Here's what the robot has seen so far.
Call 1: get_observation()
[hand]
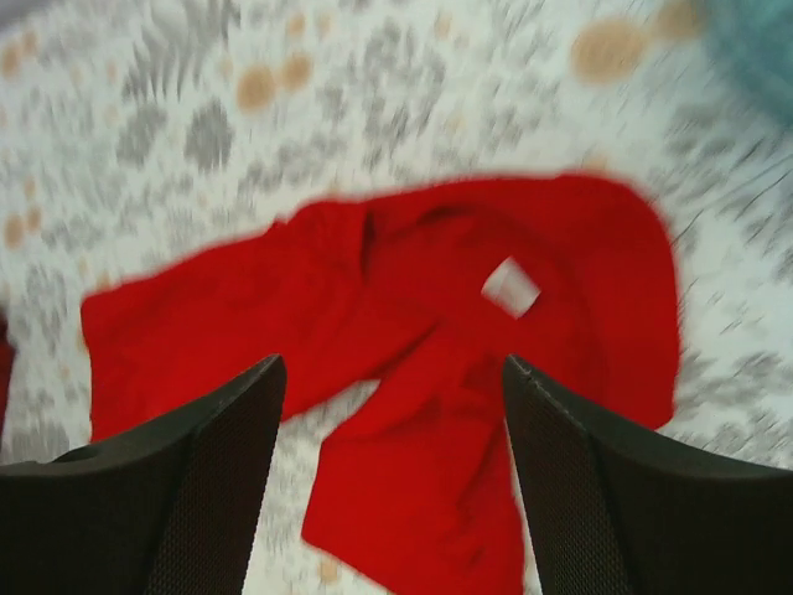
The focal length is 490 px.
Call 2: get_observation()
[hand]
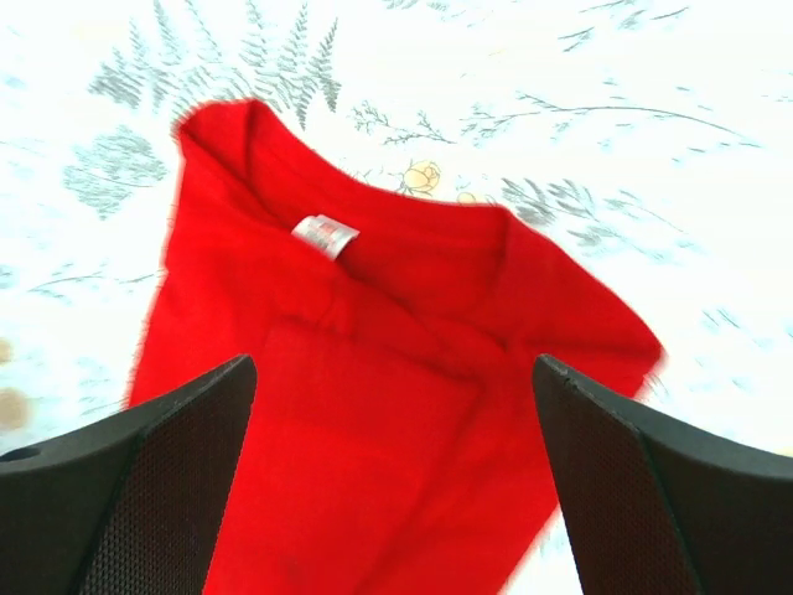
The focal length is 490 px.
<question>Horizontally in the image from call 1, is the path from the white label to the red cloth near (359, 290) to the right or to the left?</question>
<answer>Left.</answer>
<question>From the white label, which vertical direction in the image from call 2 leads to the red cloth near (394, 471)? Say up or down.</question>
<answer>Down.</answer>
